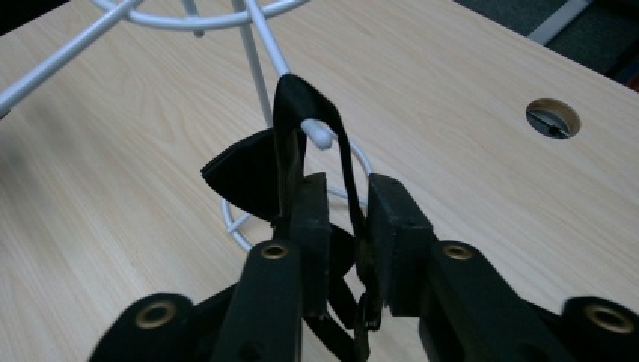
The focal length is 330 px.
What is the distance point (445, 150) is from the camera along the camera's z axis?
0.30 m

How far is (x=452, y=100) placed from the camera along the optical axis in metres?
0.33

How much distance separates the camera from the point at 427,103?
0.33 meters

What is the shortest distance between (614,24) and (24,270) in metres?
1.77

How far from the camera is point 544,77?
33.8 cm

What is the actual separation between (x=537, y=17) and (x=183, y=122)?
4.957 ft

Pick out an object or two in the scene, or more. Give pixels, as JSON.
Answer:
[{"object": "black bow tie", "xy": [249, 175]}]

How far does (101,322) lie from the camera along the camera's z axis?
24.9 cm

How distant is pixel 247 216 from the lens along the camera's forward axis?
26.6 centimetres

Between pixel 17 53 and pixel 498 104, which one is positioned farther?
pixel 17 53

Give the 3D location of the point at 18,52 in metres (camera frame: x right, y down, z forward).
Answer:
(-0.360, -0.154, 0.391)

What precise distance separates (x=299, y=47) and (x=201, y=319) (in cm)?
35.5

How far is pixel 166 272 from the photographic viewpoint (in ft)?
0.86

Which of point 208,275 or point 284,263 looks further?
point 208,275

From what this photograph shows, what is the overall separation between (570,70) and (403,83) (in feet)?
0.58

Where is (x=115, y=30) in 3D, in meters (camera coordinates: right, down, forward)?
(-0.250, -0.184, 0.399)

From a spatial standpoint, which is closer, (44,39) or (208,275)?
(208,275)

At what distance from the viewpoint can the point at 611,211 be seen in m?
0.27
